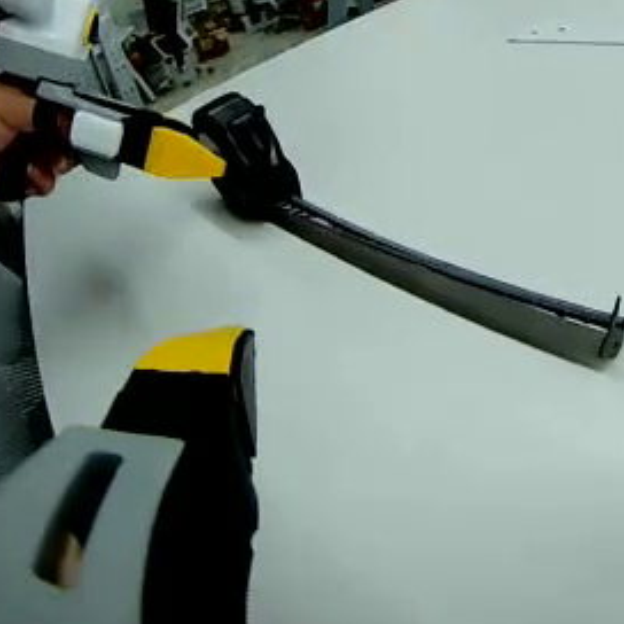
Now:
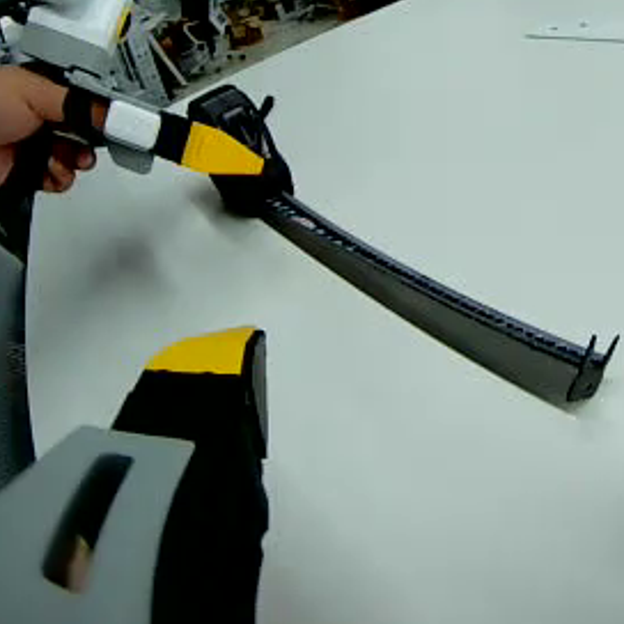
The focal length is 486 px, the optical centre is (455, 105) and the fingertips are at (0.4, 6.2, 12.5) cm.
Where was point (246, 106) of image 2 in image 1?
[254, 113]
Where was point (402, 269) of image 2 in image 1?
[423, 259]
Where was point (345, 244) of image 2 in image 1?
[365, 240]
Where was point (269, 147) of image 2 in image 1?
[277, 153]
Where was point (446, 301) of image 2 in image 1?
[469, 285]
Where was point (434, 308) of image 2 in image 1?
[460, 290]
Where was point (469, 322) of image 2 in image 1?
[495, 300]
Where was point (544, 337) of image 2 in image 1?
[570, 307]
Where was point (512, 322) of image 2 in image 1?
[537, 296]
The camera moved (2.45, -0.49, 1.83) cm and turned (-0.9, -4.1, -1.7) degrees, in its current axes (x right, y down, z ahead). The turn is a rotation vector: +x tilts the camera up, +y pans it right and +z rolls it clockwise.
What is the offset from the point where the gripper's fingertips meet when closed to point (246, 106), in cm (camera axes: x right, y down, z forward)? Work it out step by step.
Match in image 1: (254, 113)
Lens distortion: significant, but it mostly cancels in the depth
With the camera's turn undone = (254, 113) rotated by (0.9, 4.1, 1.7) degrees = (294, 100)
Shift in x = 294 − 246 = 48 px
Pixels from centre = 294 − 455 = -161 px
Depth = (focal length × move right − pixels from centre × move ahead) ÷ shift = (486 × 2.45 − (-161) × 1.83) ÷ 48 = (1190.7 − (-294.63)) ÷ 48 = 1485.33 ÷ 48 = 30.9 cm
Right of the camera ≈ -14.2 cm
Down from the camera ≈ 0.1 cm
Offset = (right, down, depth) − fingertips = (-14.2, 0.1, 30.9) − (0.4, 6.2, 12.5) = (-14.6, -6.1, 18.4) cm
Between the fingers? no
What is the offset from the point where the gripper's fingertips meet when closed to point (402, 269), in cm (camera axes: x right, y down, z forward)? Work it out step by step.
Match in image 1: (423, 259)
Lens distortion: small
With the camera's turn undone = (423, 259) rotated by (0.9, 4.1, 1.7) degrees = (453, 250)
Shift in x = 453 − 402 = 51 px
Pixels from centre = 453 − 455 = -2 px
Depth = (focal length × move right − pixels from centre × move ahead) ÷ shift = (486 × 2.45 − (-2) × 1.83) ÷ 51 = (1190.7 − (-3.66)) ÷ 51 = 1194.36 ÷ 51 = 23.4 cm
Right of the camera ≈ -2.7 cm
Down from the camera ≈ 8.3 cm
Offset = (right, down, depth) − fingertips = (-2.7, 8.3, 23.4) − (0.4, 6.2, 12.5) = (-3.1, 2.1, 10.9) cm
Between the fingers? no
